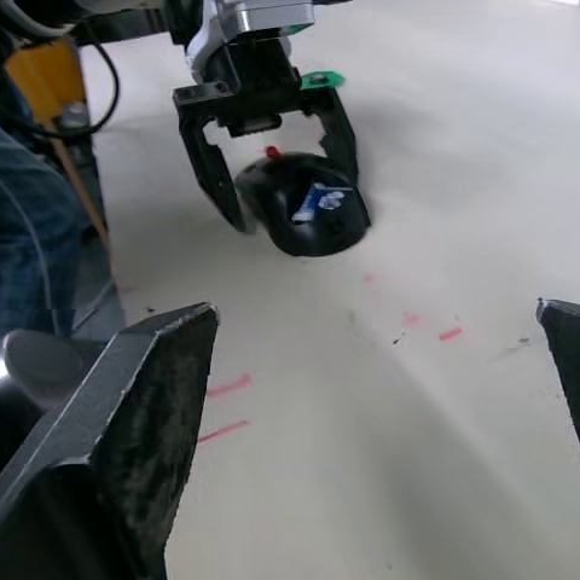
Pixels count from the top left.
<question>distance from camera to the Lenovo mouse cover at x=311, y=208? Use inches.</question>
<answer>10.3</answer>
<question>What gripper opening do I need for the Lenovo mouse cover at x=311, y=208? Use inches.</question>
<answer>2.2</answer>
